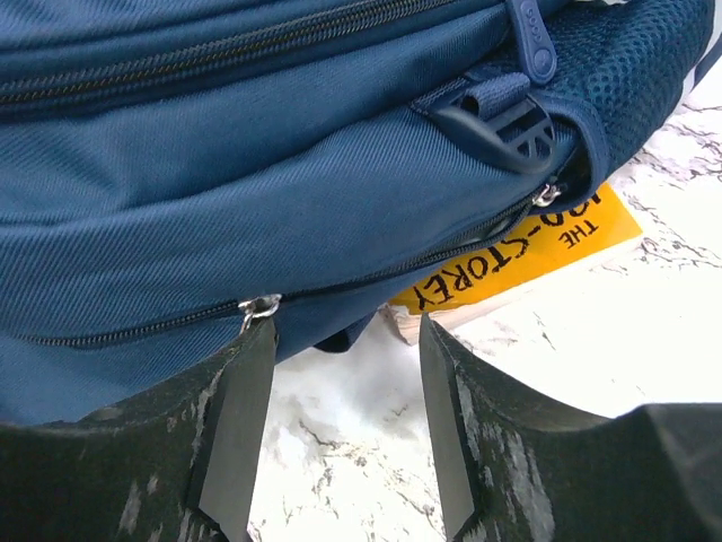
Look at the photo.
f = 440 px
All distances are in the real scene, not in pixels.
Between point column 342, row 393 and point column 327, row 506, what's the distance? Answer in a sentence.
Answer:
Measured in 3D, the distance from point column 342, row 393 to point column 327, row 506 is 0.059 m.
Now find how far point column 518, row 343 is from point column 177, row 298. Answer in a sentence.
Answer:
The real-world distance between point column 177, row 298 and point column 518, row 343 is approximately 0.175 m.
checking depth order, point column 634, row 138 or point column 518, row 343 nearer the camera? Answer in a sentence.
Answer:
Comparing point column 634, row 138 and point column 518, row 343, the smaller distance from the camera belongs to point column 634, row 138.
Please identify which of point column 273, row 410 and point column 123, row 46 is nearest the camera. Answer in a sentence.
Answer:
From the camera's viewpoint, the closer of point column 273, row 410 and point column 123, row 46 is point column 123, row 46.
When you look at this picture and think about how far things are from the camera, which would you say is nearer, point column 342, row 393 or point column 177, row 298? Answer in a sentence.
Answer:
Comparing point column 342, row 393 and point column 177, row 298, the smaller distance from the camera belongs to point column 177, row 298.
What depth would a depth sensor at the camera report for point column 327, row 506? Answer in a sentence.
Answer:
The distance from the camera to point column 327, row 506 comes out to 0.235 m.
